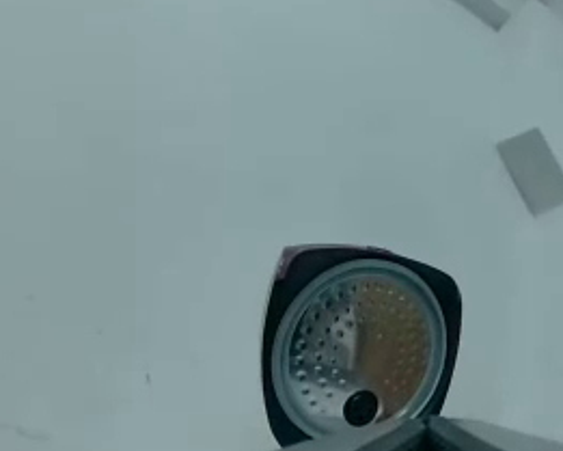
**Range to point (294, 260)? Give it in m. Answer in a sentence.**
The camera is 0.338m from point (294, 260).

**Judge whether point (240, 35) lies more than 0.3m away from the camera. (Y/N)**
Y

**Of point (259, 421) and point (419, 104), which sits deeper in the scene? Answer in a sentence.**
It would be point (419, 104).

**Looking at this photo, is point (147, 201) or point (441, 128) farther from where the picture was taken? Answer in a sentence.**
Point (441, 128) is deeper.

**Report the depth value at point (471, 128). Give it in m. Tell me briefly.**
About 0.712m.

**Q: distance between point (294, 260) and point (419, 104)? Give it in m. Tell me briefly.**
About 0.558m apart.

